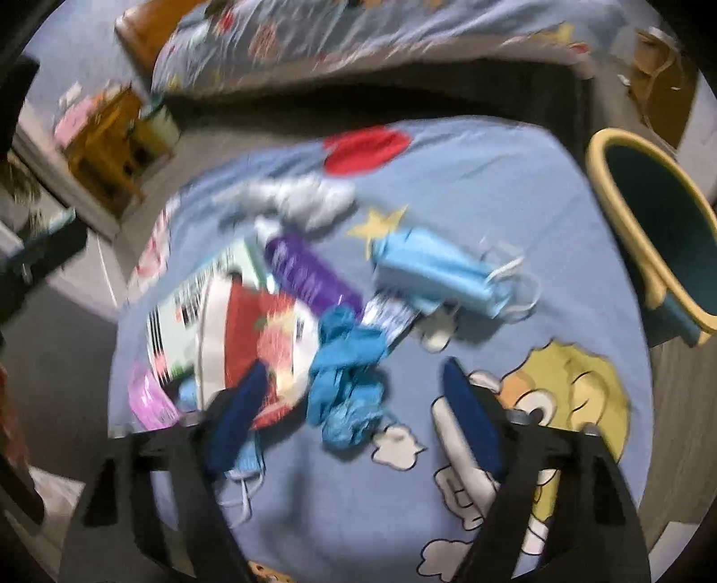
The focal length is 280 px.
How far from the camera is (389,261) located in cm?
16.3

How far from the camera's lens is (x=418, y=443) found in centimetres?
14.3

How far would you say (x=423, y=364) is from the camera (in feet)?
0.539

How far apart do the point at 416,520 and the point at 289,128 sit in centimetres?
95.8

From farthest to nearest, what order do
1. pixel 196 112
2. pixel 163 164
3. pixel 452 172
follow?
1. pixel 196 112
2. pixel 163 164
3. pixel 452 172

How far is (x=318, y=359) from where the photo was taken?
0.137 meters

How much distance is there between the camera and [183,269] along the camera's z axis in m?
0.249

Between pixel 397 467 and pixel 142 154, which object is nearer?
pixel 397 467

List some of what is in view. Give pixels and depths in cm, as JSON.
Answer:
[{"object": "mask", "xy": [438, 269], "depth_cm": 15.1}]

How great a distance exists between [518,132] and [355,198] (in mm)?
199

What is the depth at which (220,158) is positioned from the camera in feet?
2.644

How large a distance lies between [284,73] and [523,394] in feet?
2.796

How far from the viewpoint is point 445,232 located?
7.71 inches

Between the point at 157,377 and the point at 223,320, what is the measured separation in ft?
0.344

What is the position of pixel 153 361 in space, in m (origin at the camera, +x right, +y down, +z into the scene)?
(-0.173, 0.058, 0.186)

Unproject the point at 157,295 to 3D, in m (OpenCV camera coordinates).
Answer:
(-0.215, 0.001, 0.244)

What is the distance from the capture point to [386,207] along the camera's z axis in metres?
0.221

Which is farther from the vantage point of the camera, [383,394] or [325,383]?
[383,394]
